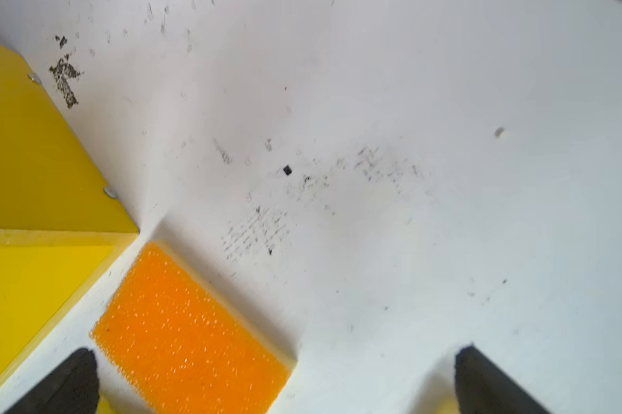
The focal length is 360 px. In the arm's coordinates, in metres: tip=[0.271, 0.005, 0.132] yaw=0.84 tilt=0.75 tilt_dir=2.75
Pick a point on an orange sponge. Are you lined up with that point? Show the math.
Orange sponge: at (190, 355)
Going straight down, the gripper lands at: (337, 300)
Error right in the picture ≈ -0.083 m
Error up in the picture ≈ -0.027 m
Picture right, in the arm's axes = (cos(yaw), sin(yaw)) = (cos(0.84), sin(0.84)) = (0.667, 0.745)
Picture up, in the arm's axes = (-sin(yaw), cos(yaw)) = (-0.745, 0.667)
Move = error right × picture right + error up × picture up = -0.083 × (0.667, 0.745) + (-0.027) × (-0.745, 0.667) = (-0.035, -0.080) m
Goal = tip + move = (0.271, 0.005) + (-0.035, -0.080) = (0.236, -0.075) m
Length of the move = √((-0.035)² + (-0.080)²) = 0.087 m
Lined up (within 0.02 m)? 0.087 ≥ 0.02, so no
